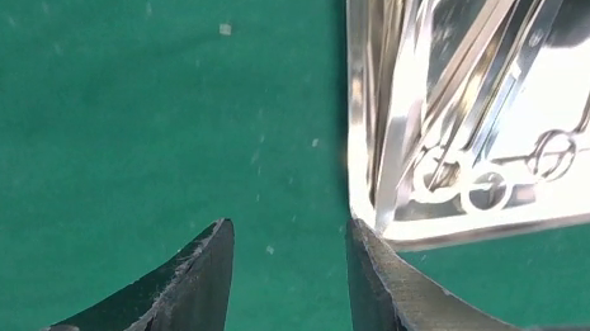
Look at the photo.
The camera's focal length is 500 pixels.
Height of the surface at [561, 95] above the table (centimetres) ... 0.0
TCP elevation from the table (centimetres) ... 7.5
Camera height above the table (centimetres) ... 20.6
